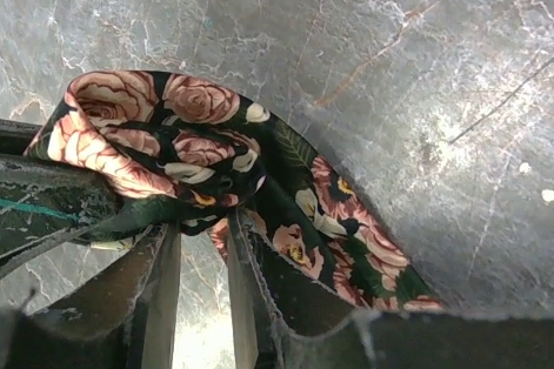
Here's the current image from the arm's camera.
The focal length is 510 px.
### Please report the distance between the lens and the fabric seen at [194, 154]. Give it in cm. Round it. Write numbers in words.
thirteen centimetres

